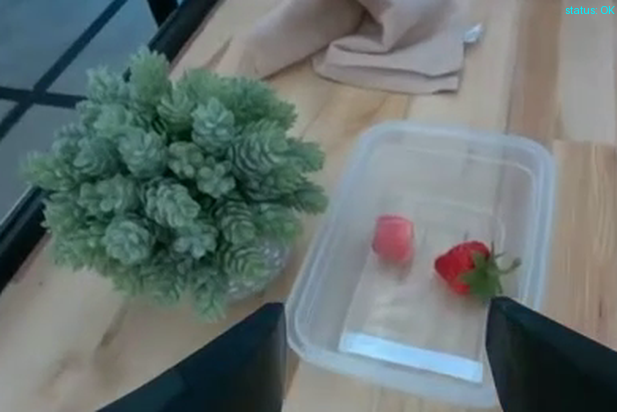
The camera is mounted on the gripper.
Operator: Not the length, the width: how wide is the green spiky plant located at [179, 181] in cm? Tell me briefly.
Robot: Somewhere near 13.5 centimeters.
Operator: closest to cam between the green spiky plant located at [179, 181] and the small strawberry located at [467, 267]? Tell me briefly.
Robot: The green spiky plant is closer.
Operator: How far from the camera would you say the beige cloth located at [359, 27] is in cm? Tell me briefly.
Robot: About 47.3 centimeters.
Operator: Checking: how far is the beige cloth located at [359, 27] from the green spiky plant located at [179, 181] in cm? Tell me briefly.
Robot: Close to 29.6 centimeters.
